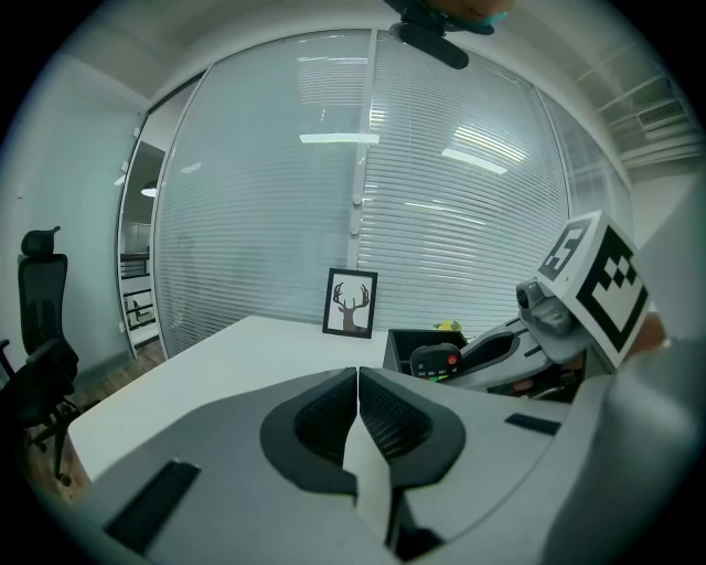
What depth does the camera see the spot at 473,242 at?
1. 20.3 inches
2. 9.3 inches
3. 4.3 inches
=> 1
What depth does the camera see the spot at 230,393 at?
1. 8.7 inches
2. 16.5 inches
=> 1
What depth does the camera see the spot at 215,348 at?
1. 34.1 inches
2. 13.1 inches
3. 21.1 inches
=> 2
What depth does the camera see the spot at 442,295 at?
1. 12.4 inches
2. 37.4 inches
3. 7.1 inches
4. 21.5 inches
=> 4
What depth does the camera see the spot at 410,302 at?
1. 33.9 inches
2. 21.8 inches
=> 2
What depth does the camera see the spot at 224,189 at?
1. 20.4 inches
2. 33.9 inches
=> 1
